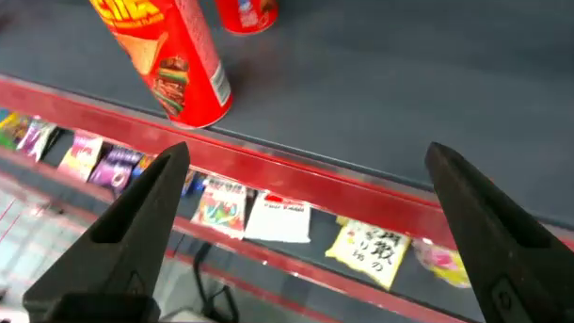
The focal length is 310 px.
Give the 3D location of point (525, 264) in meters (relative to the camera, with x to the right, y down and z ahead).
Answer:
(0.057, 0.025, 0.074)

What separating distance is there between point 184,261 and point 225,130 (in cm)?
93.7

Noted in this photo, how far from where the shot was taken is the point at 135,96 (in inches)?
12.44

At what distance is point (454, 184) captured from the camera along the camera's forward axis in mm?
110

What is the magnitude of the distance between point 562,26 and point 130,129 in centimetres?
43.3

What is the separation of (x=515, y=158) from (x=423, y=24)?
6.82 inches

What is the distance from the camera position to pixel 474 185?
0.104 m

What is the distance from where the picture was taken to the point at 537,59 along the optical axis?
285 millimetres

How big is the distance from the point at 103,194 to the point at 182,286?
1.604ft

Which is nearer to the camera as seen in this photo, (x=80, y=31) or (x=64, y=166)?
(x=80, y=31)

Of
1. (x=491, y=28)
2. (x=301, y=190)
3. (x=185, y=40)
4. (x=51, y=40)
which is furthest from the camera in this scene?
(x=51, y=40)

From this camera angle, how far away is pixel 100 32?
1.306 ft

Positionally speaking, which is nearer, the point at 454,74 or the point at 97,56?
the point at 454,74

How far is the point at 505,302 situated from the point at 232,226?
0.622 metres

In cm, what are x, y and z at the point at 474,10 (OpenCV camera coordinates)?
(19.9, -16.0, 33.0)

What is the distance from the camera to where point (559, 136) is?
0.793 feet

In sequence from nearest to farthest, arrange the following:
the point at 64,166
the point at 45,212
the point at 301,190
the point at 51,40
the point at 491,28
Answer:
the point at 301,190 < the point at 491,28 < the point at 51,40 < the point at 64,166 < the point at 45,212

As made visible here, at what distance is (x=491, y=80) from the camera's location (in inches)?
10.96

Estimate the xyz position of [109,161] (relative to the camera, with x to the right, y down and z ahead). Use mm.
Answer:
(-463, 0, 801)

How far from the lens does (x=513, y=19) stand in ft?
1.038

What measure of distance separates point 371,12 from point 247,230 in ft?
1.571

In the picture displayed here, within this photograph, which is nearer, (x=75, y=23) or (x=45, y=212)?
(x=75, y=23)

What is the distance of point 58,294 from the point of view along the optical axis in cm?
6.4
